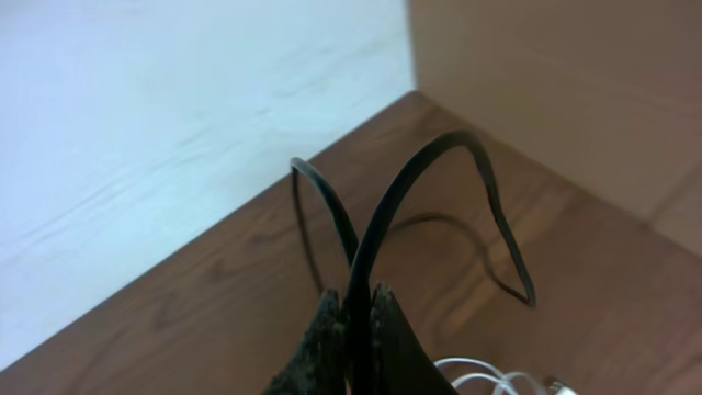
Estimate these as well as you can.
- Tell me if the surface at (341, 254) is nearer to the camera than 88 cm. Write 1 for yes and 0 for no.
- 1
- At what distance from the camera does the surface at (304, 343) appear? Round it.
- Approximately 7 cm.
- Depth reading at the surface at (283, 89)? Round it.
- Approximately 51 cm.
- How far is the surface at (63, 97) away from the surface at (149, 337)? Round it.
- Approximately 31 cm.
